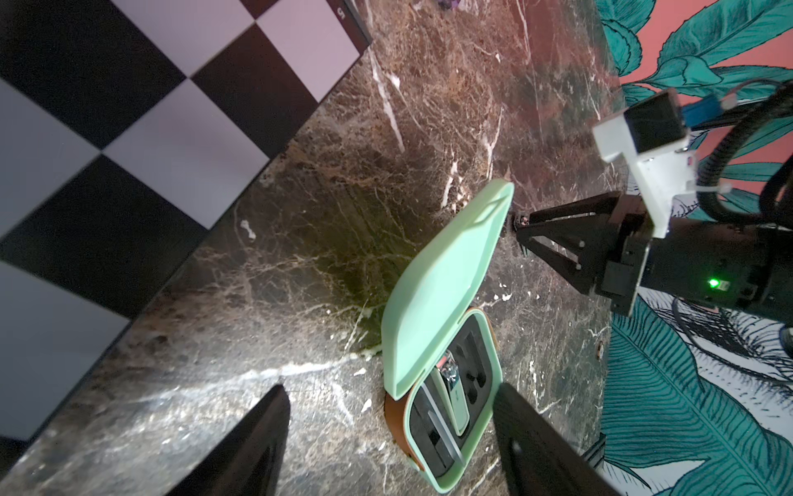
Query: Is the mint-handled clipper @ x=455, y=404 on the left or right of the gripper as seen in the photo? Tell me briefly.
Result: Should be right.
Query: Estimate how much forward motion is left before the fingertips draw even with the mint-handled clipper @ x=455, y=404. Tell me briefly.
Result: About 7.5 cm.
